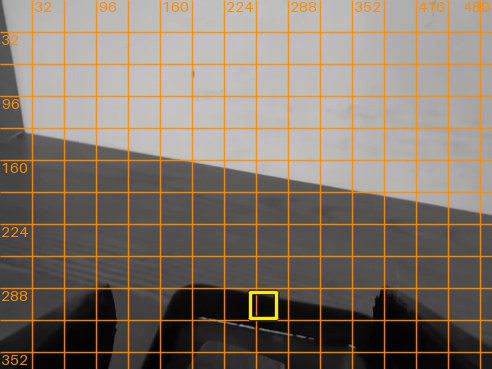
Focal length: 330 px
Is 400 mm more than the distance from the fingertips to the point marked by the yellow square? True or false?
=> True.
